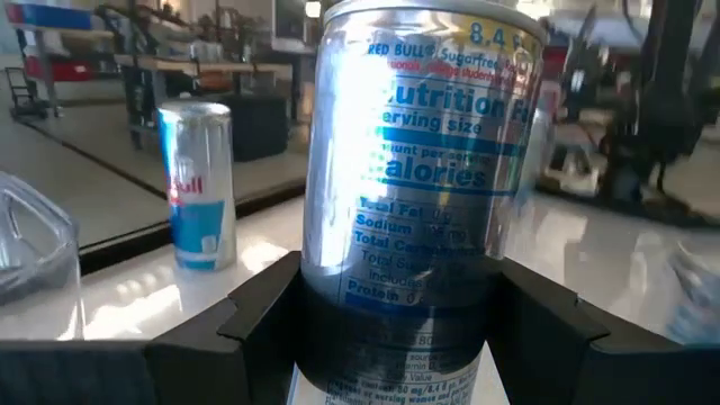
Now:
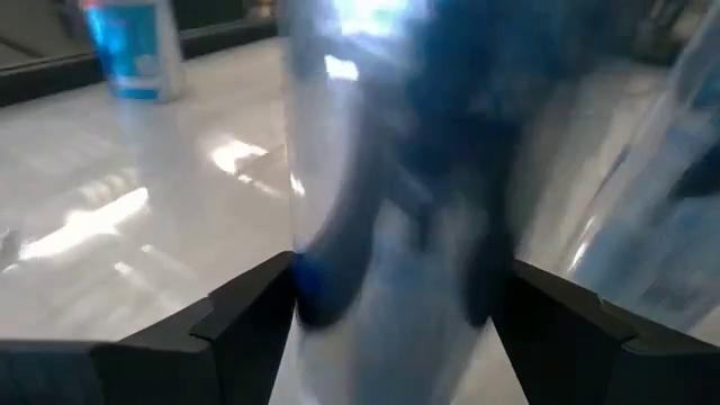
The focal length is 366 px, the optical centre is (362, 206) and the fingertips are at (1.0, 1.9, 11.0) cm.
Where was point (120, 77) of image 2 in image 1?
[188, 252]
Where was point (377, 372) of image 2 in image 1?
out of view
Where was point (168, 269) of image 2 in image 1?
out of view
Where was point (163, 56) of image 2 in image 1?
[223, 236]
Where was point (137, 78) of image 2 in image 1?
[201, 253]
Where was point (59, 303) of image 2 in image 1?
out of view
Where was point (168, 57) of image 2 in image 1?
[226, 239]
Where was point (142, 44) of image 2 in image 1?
[209, 229]
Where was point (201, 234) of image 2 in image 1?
out of view
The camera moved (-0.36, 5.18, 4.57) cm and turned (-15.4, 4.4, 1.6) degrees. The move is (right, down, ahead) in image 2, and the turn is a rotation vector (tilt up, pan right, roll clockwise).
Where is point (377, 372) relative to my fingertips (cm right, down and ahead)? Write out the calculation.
Match in image 1: out of view, so can't triangulate
Depth by eye ≈ 9.2 cm
Right of the camera = (x - centre x) × depth / focal length = (377 - 362) × 9.2 / 366 = 0.4 cm
Down from the camera = (y - centre y) × depth / focal length = (372 - 206) × 9.2 / 366 = 4.2 cm
From the fingertips = (right, down, depth) - fingertips = (0.4, 4.2, 9.2) - (1.0, 1.9, 11.0) = (-0.6, 2.3, -1.8) cm
If I closed now, would that point be between the fingertips? maybe
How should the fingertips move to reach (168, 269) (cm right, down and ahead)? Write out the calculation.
Match in image 1: out of view, so can't triangulate
Depth by eye ≈ 15.0 cm
Right of the camera ≈ -8.1 cm
Down from the camera ≈ 2.6 cm
From the fingertips = (right, down, depth) - fingertips = (-8.1, 2.6, 15.0) - (1.0, 1.9, 11.0) = (-9.1, 0.7, 4.0) cm
If I closed now, would that point be between the fingertips? no
